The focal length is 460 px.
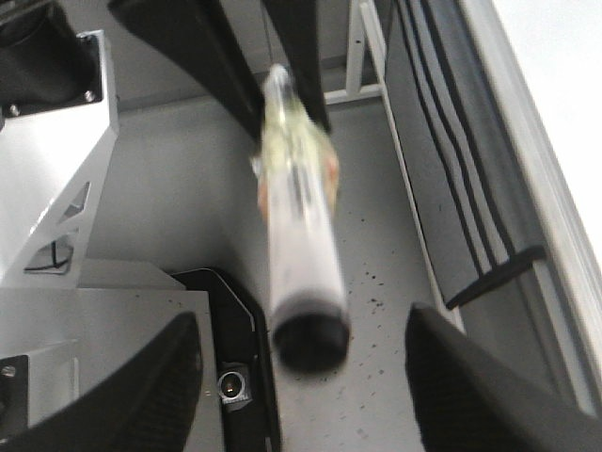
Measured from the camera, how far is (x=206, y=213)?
118.3 centimetres

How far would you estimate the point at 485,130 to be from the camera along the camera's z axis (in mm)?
425

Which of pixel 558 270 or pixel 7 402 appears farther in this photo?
pixel 7 402

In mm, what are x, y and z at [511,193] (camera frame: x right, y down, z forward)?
(179, -20, 401)

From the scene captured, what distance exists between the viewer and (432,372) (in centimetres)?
9.7

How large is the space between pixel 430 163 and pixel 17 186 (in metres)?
0.455

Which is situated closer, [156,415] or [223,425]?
[156,415]

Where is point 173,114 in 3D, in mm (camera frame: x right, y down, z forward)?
(-364, -282, 1282)

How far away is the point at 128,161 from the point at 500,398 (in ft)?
4.203

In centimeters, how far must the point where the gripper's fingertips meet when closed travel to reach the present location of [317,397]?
97.2

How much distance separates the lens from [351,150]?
3.983 ft

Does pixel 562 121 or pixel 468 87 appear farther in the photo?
pixel 468 87

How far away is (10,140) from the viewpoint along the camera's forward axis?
0.439m

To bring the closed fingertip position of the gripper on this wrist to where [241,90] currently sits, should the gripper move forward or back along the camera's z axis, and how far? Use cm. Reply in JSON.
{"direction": "forward", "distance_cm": 2.7}

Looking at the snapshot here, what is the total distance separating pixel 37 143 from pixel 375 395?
2.765ft

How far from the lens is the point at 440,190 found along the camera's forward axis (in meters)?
0.564

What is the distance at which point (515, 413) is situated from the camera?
69mm

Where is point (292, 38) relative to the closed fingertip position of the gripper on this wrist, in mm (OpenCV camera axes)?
(-4, -84, 18)

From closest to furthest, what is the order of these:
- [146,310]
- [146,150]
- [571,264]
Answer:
[571,264] → [146,310] → [146,150]

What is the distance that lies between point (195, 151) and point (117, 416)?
1221 mm

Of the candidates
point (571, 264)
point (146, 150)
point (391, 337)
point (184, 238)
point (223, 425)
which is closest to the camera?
point (571, 264)

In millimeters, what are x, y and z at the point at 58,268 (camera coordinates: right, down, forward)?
(-268, 57, 506)

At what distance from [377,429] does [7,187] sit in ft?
2.796

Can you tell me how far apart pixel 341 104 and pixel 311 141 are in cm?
114.5

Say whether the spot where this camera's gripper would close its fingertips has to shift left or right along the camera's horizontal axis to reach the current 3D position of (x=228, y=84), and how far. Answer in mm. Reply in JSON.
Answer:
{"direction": "left", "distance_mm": 24}

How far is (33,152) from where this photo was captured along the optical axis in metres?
0.435

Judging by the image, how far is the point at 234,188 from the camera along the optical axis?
1202 millimetres
